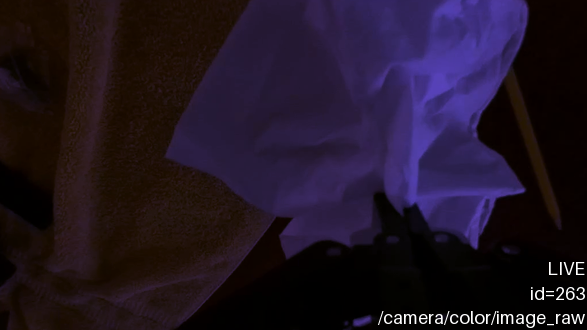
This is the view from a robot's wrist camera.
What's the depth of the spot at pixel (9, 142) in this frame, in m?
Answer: 0.38
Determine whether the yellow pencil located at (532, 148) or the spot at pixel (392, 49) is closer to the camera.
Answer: spot at pixel (392, 49)
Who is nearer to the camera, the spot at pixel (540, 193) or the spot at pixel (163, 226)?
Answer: spot at pixel (540, 193)
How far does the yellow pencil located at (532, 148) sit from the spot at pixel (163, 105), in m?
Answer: 0.26
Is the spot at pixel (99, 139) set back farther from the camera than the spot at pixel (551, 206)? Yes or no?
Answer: yes
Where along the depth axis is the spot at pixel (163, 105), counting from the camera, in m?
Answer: 0.31
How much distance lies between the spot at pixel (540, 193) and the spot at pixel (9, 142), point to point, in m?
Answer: 0.43
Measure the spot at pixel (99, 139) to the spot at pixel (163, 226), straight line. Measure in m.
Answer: 0.09
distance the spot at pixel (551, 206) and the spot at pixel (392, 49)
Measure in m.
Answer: 0.23
